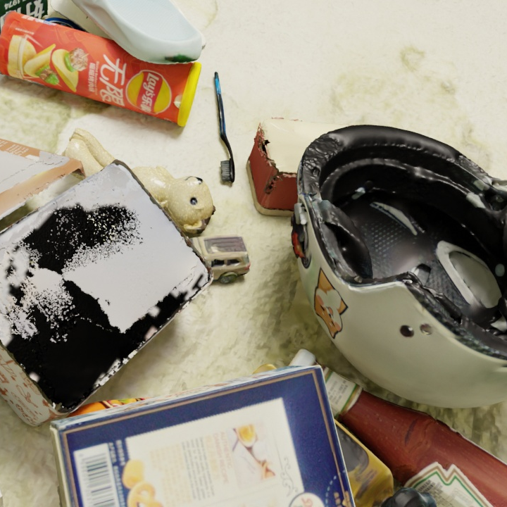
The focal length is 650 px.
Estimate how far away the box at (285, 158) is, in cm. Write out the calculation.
Edge pixels: (313, 122), (259, 212)
Physical size ≈ 11.1 cm
Size in pixels = √((313 − 259)² + (212 − 122)²) = 105 px
Distance = focal length × physical size / size in pixels = 650 × 11.1 / 105 = 68.7 cm
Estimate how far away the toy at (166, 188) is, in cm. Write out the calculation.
Edge pixels: (71, 135), (212, 217)
Physical size ≈ 15.5 cm
Size in pixels = √((212 − 71)² + (217 − 135)²) = 163 px
Distance = focal length × physical size / size in pixels = 650 × 15.5 / 163 = 61.8 cm
